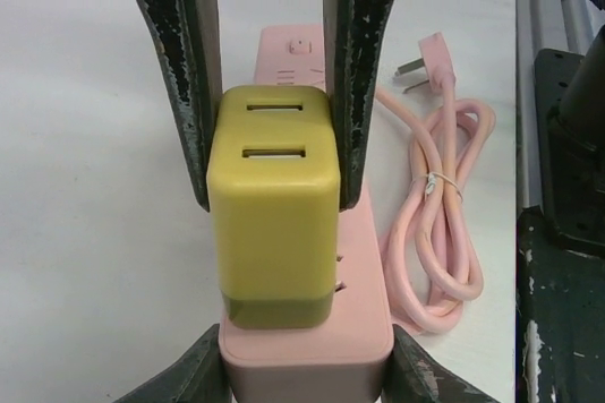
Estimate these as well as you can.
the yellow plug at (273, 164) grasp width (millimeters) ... 25
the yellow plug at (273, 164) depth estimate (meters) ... 0.094
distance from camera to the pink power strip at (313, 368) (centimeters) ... 11.6
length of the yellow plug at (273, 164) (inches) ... 2.2
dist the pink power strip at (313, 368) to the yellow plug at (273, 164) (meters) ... 0.049
